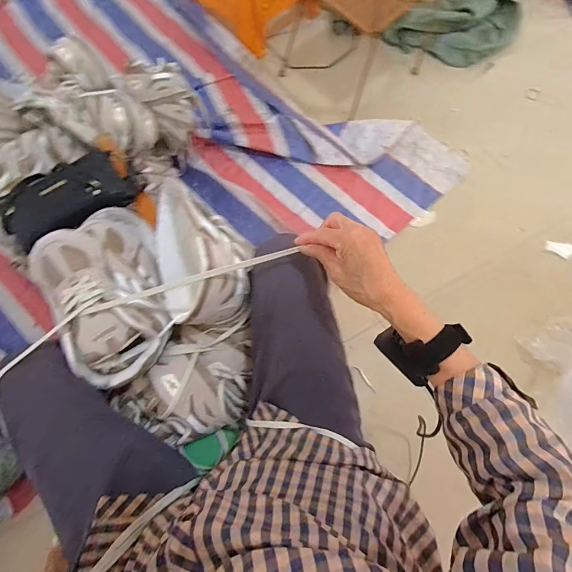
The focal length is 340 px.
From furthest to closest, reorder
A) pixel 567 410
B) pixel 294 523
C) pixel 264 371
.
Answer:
pixel 567 410
pixel 264 371
pixel 294 523

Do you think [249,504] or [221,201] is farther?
[221,201]

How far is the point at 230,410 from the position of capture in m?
0.496

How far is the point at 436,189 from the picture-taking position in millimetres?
1024

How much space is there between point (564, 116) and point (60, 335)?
1.510 meters

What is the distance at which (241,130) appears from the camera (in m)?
1.068

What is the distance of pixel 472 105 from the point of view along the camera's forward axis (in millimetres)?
1159

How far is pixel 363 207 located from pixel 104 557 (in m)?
0.915

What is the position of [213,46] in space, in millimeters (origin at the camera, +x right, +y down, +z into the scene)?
(-258, -845, 1217)

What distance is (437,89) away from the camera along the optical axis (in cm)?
117.0

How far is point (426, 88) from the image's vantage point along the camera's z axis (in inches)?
46.04

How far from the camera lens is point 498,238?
0.988 m

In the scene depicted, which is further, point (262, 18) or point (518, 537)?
point (262, 18)

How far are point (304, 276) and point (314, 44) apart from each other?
1.129 meters

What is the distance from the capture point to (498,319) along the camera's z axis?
36.68 inches

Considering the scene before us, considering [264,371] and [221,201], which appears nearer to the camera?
[264,371]

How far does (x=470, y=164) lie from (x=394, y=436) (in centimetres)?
84.1

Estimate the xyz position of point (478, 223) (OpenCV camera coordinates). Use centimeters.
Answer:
(55.8, -18.2, 99.9)

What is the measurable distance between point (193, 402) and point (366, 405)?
51.8cm

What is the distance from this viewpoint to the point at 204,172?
1006 mm

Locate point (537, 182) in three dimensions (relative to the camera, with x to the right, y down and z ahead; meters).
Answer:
(0.737, -0.302, 1.010)

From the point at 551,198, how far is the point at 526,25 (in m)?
0.686

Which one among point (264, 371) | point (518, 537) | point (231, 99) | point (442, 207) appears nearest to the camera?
point (518, 537)
